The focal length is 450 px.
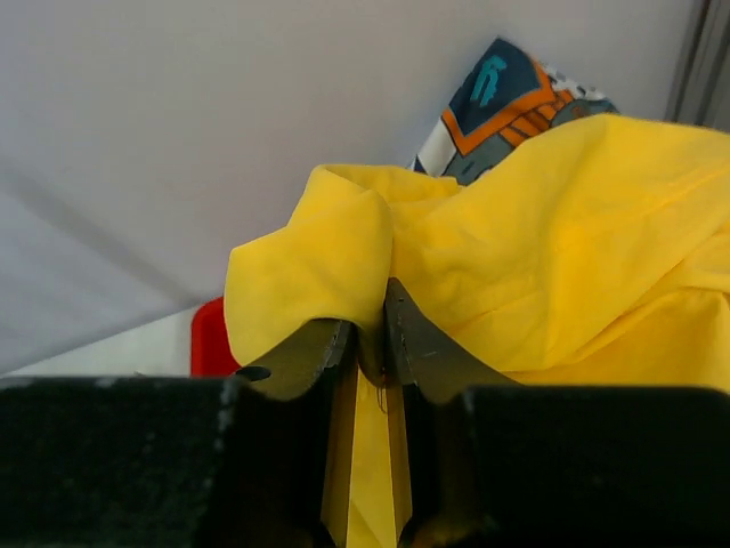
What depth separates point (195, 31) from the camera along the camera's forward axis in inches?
12.44

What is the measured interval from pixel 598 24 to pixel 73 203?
1.565 ft

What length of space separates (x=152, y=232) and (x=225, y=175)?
10.3 cm

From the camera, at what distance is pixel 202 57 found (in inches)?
12.95

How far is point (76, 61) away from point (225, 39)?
106mm

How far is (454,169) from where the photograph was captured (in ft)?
1.242

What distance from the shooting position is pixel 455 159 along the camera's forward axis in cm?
37.6

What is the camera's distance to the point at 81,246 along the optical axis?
1.435 ft

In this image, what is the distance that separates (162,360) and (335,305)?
49.4cm

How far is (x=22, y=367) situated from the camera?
0.569 metres

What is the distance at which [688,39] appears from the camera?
37.0 cm

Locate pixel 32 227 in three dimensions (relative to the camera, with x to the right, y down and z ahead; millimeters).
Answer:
(-315, -23, 414)

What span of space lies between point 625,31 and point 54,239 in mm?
548

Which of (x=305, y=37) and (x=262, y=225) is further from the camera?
(x=262, y=225)

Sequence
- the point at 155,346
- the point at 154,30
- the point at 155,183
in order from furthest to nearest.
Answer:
the point at 155,346, the point at 155,183, the point at 154,30

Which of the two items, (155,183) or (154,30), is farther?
(155,183)

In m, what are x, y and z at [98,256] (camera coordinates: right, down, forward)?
(-0.275, 0.003, 0.451)

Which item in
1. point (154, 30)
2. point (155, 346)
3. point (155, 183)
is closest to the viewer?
point (154, 30)

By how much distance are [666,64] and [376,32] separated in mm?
265

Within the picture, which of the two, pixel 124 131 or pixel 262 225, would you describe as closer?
pixel 124 131

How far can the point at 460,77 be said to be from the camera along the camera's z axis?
1.222 ft

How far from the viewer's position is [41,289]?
0.474m

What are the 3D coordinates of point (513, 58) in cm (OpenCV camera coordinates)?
(11.2, -14.9, 34.1)
